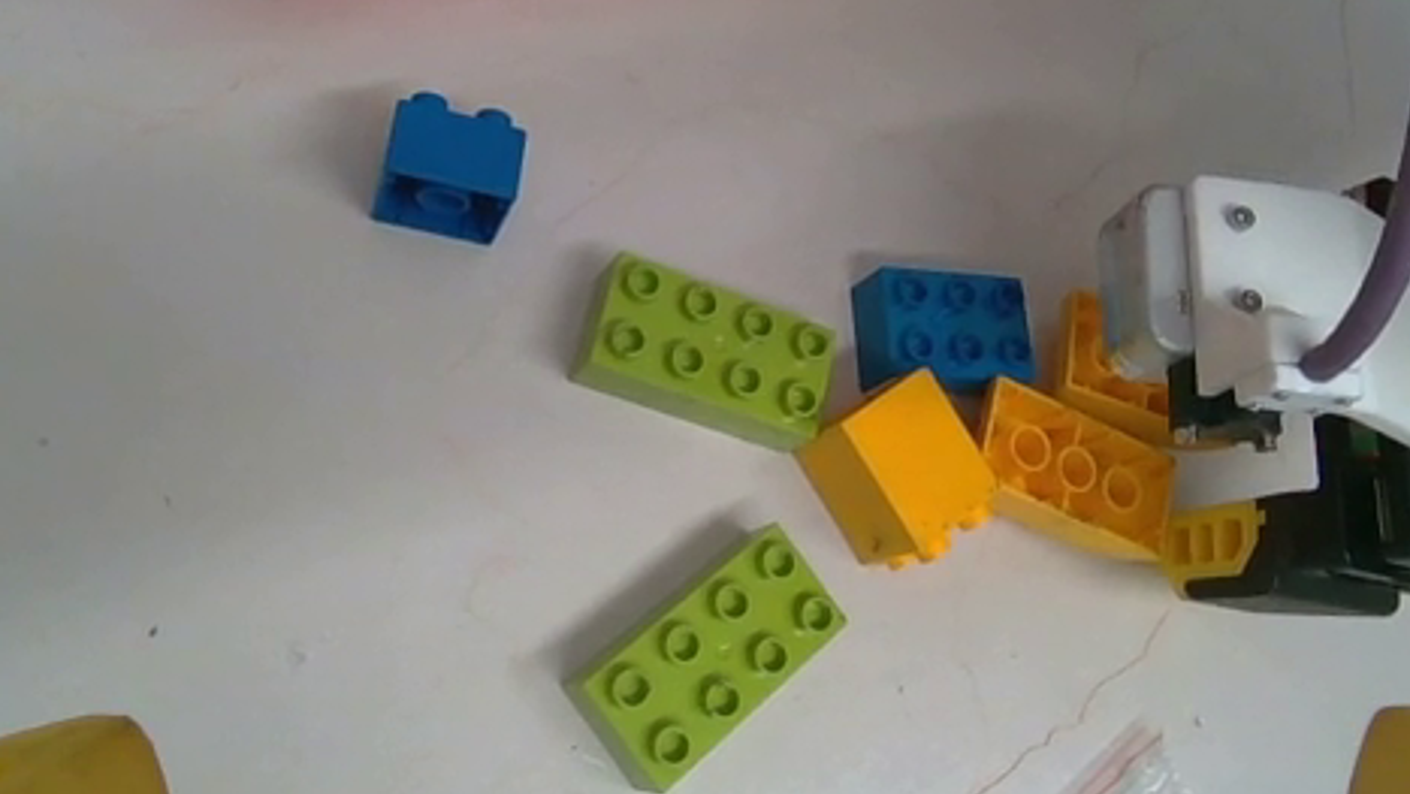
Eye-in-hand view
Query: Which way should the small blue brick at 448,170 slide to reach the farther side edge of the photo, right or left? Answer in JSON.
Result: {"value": "right"}
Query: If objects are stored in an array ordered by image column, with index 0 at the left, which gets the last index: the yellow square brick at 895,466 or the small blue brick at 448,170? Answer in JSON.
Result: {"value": "the yellow square brick"}
